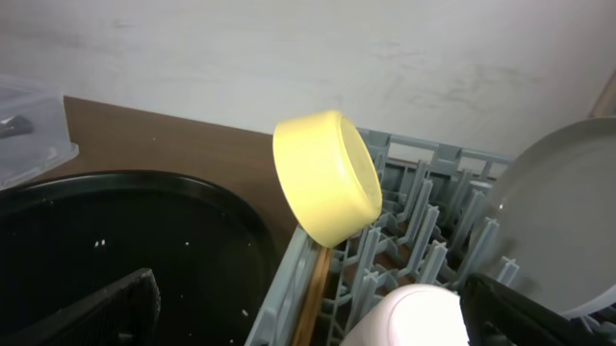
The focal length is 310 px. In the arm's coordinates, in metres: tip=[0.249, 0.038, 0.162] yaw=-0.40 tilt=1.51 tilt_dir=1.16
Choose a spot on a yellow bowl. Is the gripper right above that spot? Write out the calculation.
Yellow bowl: at (328, 178)
Where the gripper would land: below the image
Gap right in the image ≈ 0.017 m
Gap up in the image ≈ 0.110 m
Image right, in the arm's axes = (cos(yaw), sin(yaw)) = (cos(-0.40), sin(-0.40)) = (0.921, -0.389)
Image up, in the arm's axes = (-sin(yaw), cos(yaw)) = (0.389, 0.921)
Move = gap right · image right + gap up · image up = 0.017 · (0.921, -0.389) + 0.110 · (0.389, 0.921) = (0.058, 0.095) m
New position = tip + move = (0.249, 0.038) + (0.058, 0.095) = (0.307, 0.133) m
Distance to move = √(0.058² + 0.095²) = 0.111 m
Lined up (within 0.02 m)? 0.111 ≥ 0.02, so no
